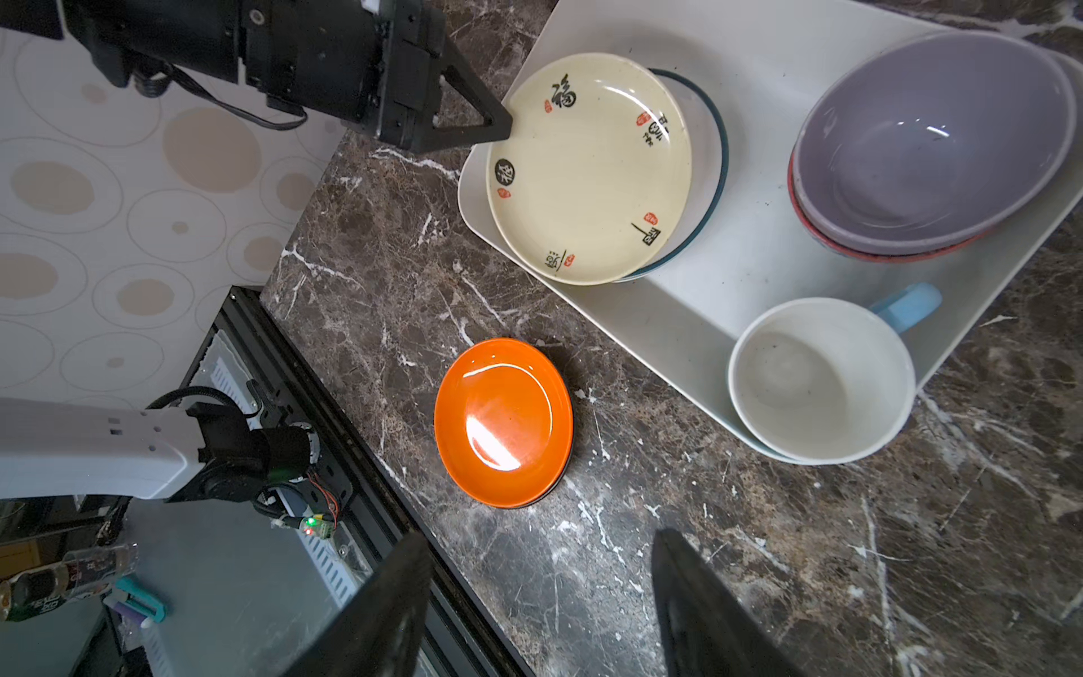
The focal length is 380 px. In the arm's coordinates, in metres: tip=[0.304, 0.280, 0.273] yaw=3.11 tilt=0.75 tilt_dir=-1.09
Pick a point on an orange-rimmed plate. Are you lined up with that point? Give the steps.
Orange-rimmed plate: pixel (502, 398)
Where the gripper would land, going straight down: (661, 446)
Error right in the picture ≈ -0.153 m
Error up in the picture ≈ 0.038 m
Picture right, in the arm's axes = (cos(yaw), sin(yaw)) = (cos(3.11), sin(3.11)) = (-1.000, 0.032)
Picture up, in the arm's axes = (-sin(yaw), cos(yaw)) = (-0.032, -1.000)
Move = error right × picture right + error up × picture up = -0.153 × (-1.000, 0.032) + 0.038 × (-0.032, -1.000) = (0.152, -0.043) m
Target = tip + move = (0.304, 0.280) + (0.152, -0.043) = (0.456, 0.237) m
Length of the move = √(0.152² + (-0.043)²) = 0.158 m
Lined up (within 0.02 m)? 0.158 ≥ 0.02, so no
